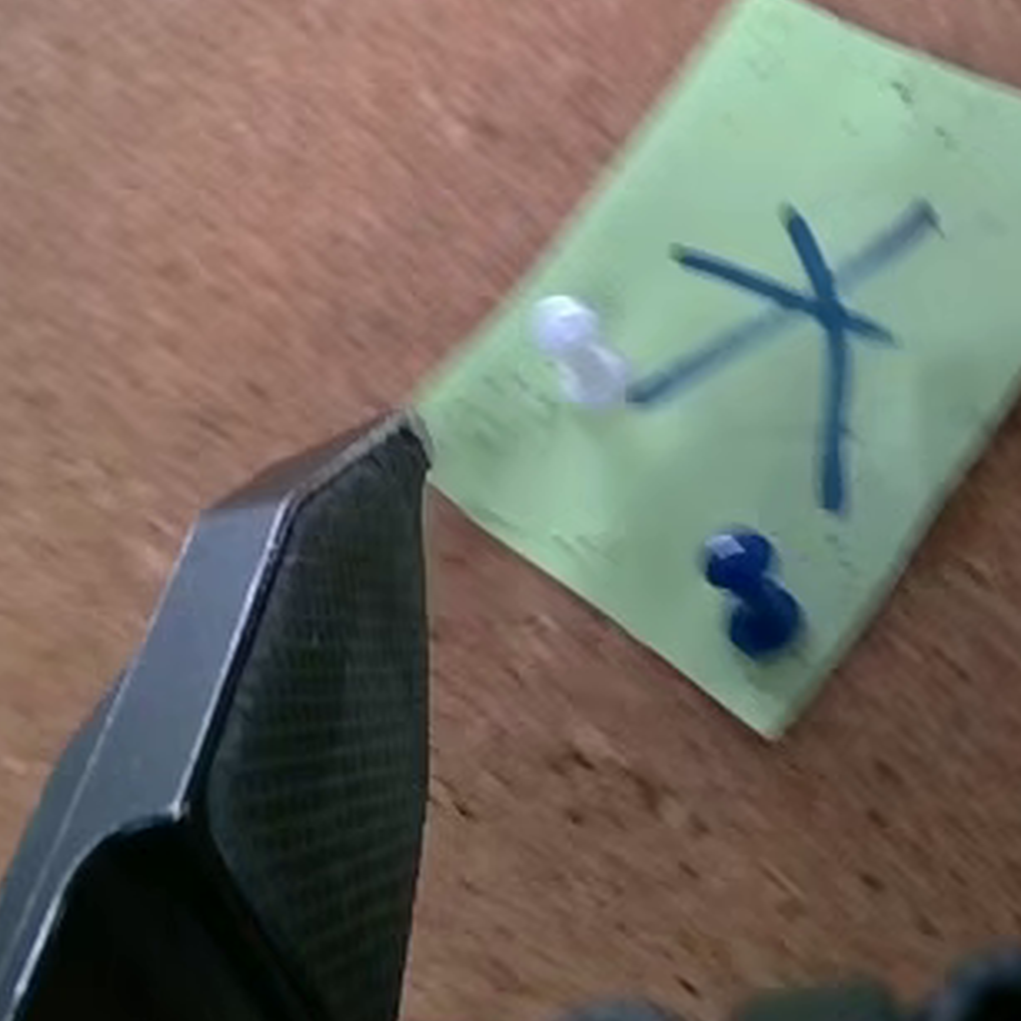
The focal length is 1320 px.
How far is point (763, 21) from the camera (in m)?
0.18
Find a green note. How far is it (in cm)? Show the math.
Pixel: (952, 201)
Endpoints: (606, 177), (975, 450)
Span in the image = √((975 − 606)² + (450 − 177)²) = 459 px
Actual span ≈ 5.8 cm
Depth = focal length × actual span / span in the image = 1320 × 5.8 / 459 = 16.7 cm
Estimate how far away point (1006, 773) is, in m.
0.14
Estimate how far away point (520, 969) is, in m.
0.13
